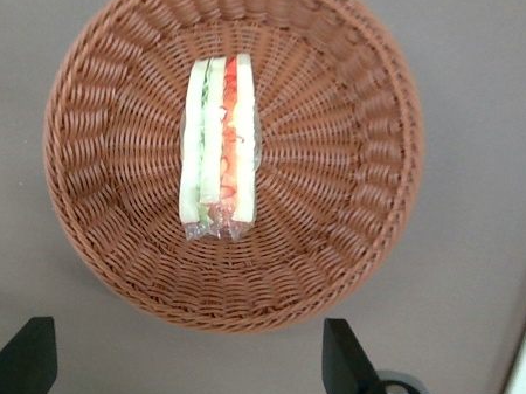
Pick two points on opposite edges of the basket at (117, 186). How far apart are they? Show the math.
Real size ≈ 29.1 cm
Edge pixels: (44, 127), (421, 162)
Size in pixels = √((421 - 44)² + (162 - 127)²) = 379 px
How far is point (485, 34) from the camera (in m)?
0.39
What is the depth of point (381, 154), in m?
0.37
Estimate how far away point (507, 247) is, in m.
0.42
